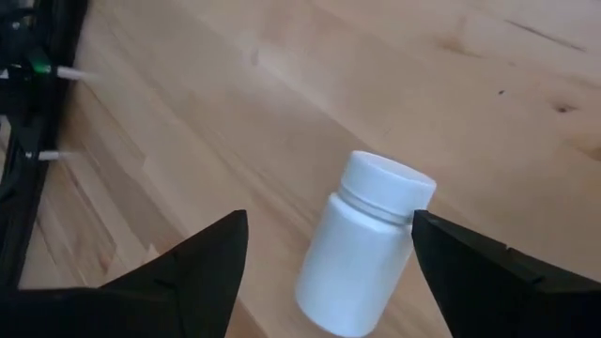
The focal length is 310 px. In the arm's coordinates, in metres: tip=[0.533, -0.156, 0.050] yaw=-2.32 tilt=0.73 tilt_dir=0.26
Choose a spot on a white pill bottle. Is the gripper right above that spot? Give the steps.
White pill bottle: at (362, 246)
Where the gripper would land: (348, 217)
Error right in the image ≈ 0.004 m
Error up in the image ≈ -0.011 m
Image right, in the arm's axes = (cos(yaw), sin(yaw)) = (cos(-2.32), sin(-2.32)) = (-0.681, -0.732)
Image up, in the arm's axes = (-sin(yaw), cos(yaw)) = (0.732, -0.681)
Move = error right · image right + error up · image up = 0.004 · (-0.681, -0.732) + (-0.011) · (0.732, -0.681) = (-0.011, 0.005) m
New position = tip + move = (0.533, -0.156) + (-0.011, 0.005) = (0.522, -0.151) m
Distance to move = √((-0.011)² + 0.005²) = 0.012 m
Lined up (within 0.02 m)? 0.012 < 0.02, so yes
